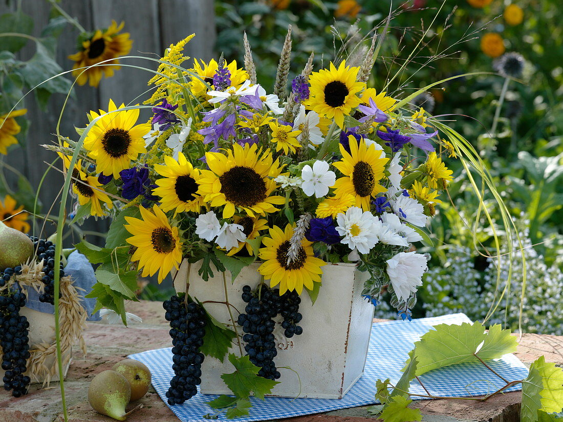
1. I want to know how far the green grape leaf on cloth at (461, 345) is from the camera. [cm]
Estimated at 123.3 cm.
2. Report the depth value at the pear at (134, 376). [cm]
Somewhere near 118.7 cm.
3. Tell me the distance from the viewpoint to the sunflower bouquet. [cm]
Estimated at 107.1 cm.
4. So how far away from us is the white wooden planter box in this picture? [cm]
That's 115.2 cm.
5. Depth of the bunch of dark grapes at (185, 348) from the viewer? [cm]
Somewhere near 113.0 cm.
